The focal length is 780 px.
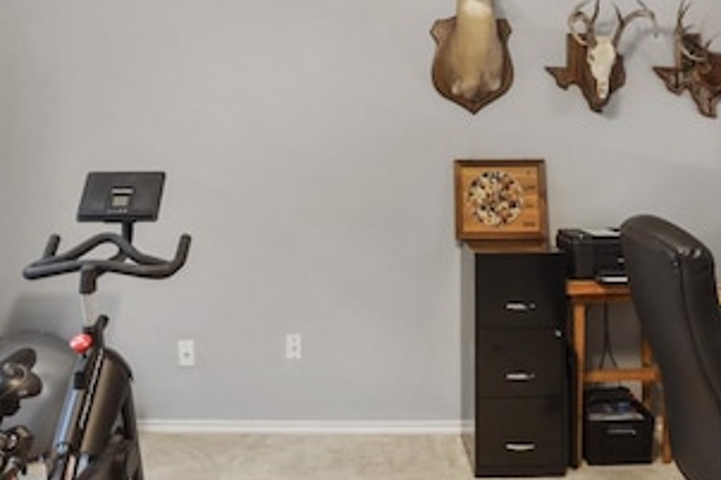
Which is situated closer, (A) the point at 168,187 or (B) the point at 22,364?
(B) the point at 22,364

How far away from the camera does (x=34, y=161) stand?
375cm

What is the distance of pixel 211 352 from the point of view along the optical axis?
3805mm

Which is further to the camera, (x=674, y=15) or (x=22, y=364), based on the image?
(x=674, y=15)

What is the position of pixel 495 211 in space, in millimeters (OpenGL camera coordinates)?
(627, 139, -3591)

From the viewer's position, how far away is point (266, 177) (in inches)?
146

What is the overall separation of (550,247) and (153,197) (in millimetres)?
1811

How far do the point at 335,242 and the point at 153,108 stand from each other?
1060 millimetres

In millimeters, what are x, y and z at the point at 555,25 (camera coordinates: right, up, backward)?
(918, 1013, -3554)

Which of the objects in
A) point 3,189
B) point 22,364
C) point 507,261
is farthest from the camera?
point 3,189

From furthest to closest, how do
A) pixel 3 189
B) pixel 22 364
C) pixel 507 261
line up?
pixel 3 189
pixel 507 261
pixel 22 364

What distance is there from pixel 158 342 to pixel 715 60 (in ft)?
9.58

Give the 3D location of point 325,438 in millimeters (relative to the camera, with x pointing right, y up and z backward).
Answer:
(-151, -901, -3748)

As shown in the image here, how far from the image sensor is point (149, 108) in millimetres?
3696

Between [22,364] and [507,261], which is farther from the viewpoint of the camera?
[507,261]

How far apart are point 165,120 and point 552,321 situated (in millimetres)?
1981

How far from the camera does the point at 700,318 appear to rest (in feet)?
6.83

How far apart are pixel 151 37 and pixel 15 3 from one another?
0.66 meters

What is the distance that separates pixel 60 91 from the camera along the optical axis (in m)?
3.71

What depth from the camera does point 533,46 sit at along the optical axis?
11.7 ft

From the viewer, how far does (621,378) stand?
3.38m

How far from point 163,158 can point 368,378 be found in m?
1.42

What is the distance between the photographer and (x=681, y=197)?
11.9ft
